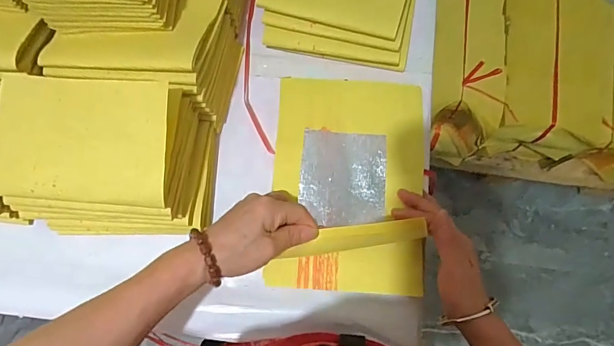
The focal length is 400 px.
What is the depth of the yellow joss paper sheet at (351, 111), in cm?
40.1
